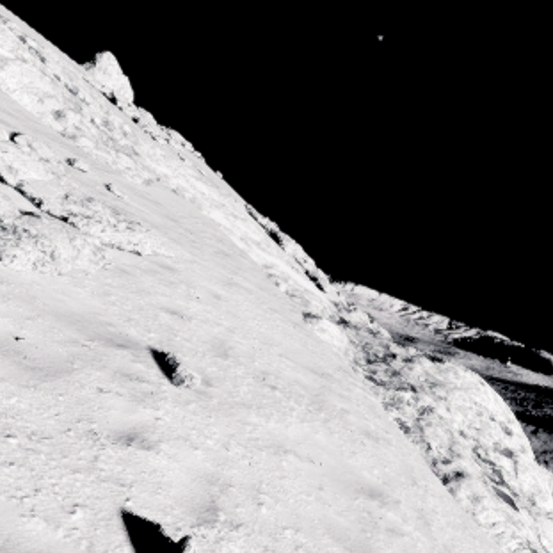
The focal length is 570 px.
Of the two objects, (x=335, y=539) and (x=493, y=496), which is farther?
(x=493, y=496)

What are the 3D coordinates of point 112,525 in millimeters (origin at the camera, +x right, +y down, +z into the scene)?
(-1396, 2129, 4560)

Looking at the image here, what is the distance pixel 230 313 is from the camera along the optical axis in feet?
38.9

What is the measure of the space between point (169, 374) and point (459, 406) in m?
10.3

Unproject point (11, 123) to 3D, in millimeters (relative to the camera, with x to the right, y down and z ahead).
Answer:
(-5893, -3215, 13773)

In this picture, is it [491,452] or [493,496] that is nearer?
[493,496]

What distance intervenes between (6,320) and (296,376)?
579 centimetres

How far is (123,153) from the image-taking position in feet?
59.6

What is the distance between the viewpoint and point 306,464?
7741 mm

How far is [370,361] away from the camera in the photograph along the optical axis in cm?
1563

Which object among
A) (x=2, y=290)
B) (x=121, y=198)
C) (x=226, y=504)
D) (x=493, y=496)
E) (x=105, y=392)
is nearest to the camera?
(x=226, y=504)

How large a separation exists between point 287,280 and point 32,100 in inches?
331

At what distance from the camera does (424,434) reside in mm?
12901

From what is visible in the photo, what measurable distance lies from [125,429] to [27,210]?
210 inches

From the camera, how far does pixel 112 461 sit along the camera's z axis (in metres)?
5.33

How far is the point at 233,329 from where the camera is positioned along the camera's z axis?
1110 centimetres

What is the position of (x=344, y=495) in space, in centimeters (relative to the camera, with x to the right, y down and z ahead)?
(96, 312, 760)

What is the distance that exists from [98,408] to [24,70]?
13606 millimetres

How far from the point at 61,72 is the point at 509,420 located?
18206mm

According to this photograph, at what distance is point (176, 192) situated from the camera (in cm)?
1924

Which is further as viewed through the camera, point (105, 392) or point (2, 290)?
point (2, 290)

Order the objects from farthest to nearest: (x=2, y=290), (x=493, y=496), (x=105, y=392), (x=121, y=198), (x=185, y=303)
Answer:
(x=121, y=198)
(x=493, y=496)
(x=185, y=303)
(x=2, y=290)
(x=105, y=392)

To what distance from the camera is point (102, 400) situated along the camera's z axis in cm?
616
